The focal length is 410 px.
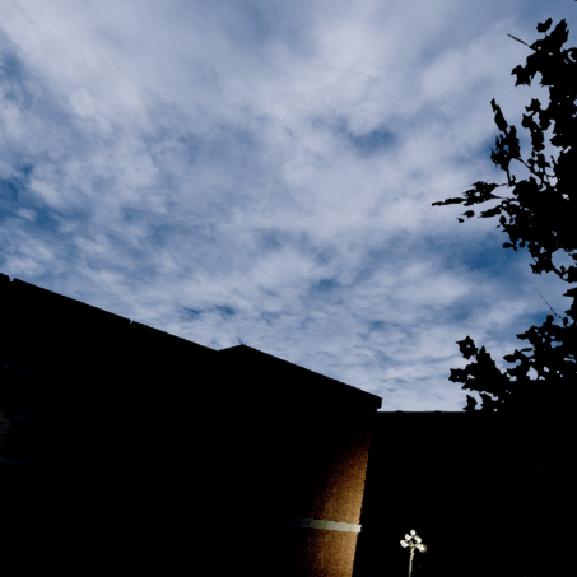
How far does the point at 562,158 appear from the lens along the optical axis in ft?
10.9

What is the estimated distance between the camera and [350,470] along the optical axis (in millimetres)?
21259

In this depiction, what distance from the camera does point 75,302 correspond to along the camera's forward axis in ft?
51.0

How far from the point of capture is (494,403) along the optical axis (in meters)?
2.62

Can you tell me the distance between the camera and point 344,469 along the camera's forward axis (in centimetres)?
2105

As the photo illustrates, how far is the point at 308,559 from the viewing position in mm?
18666

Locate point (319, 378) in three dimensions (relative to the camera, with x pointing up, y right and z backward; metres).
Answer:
(-4.78, 1.69, -21.13)

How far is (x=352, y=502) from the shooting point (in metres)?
20.8

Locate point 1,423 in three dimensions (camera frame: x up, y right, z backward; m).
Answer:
(-4.37, -9.08, -13.87)

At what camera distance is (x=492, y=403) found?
264cm

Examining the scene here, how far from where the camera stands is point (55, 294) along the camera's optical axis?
50.1 ft

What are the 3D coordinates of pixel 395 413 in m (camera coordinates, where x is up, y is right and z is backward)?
(-13.70, 11.85, -42.86)
